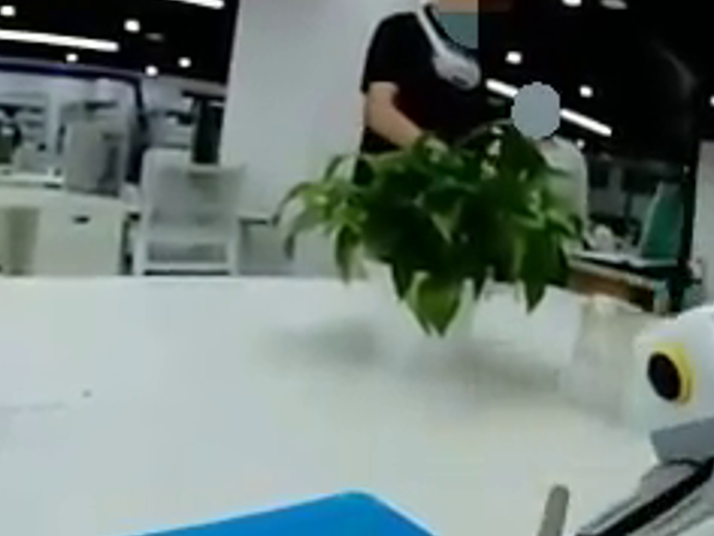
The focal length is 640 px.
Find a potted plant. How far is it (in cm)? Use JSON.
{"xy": [467, 219], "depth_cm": 72.3}
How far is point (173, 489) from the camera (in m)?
0.447
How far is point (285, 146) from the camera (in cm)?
334.5
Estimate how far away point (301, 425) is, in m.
0.592
